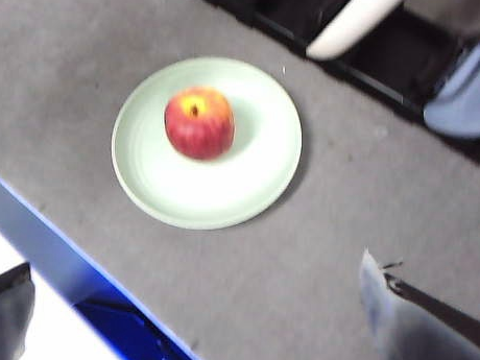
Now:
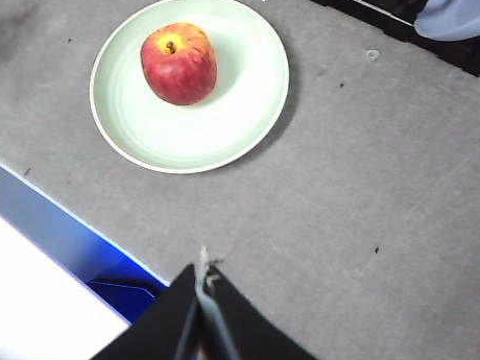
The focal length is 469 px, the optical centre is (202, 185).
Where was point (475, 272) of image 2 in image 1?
hidden
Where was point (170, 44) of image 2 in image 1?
[194, 108]
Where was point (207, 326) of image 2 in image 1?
on the gripper
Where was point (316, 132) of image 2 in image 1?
[322, 199]
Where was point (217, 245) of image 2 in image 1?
[216, 299]
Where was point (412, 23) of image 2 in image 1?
[422, 108]
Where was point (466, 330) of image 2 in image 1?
out of view
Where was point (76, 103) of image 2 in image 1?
[97, 146]
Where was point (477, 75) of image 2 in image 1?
[478, 164]
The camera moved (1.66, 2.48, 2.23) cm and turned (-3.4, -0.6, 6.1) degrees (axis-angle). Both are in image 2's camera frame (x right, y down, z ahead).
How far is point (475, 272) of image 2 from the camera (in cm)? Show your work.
Same point in image 1: hidden, so can't triangulate
Depth ~ 39.5 cm
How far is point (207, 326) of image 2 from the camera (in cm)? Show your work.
Same point in image 1: it moves with the camera, so can't triangulate
Depth ~ 10.9 cm
